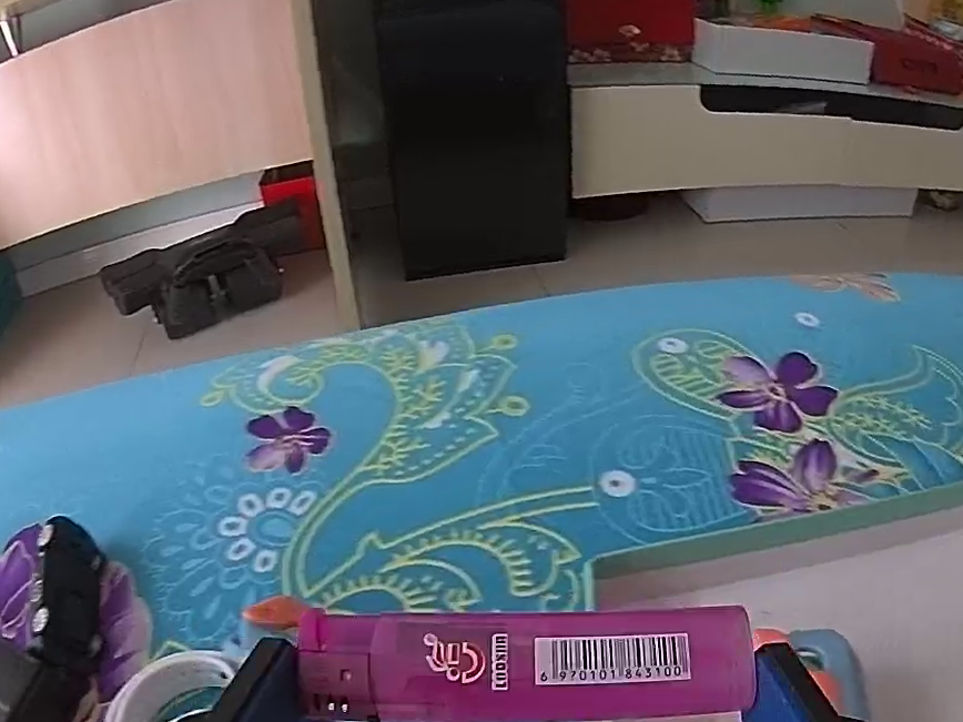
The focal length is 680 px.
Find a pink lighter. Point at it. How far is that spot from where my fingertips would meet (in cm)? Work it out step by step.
Where the fingertips would meet: pixel (516, 639), depth ≈ 13.1 cm
Pink lighter: pixel (680, 659), depth ≈ 11.2 cm
Ahead = object depth - fingertip depth = 11.2 - 13.1 = -1.9 cm
Right of the fingertips ≈ 2.8 cm
Down from the fingertips ≈ -0.1 cm
Straight-line distance = √(ahead² + right² + down²) = √((-1.9)² + 2.8² + (-0.1)²) = 3.4 cm
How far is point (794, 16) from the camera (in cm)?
136.2
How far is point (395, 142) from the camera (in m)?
1.083
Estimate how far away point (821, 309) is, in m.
0.381
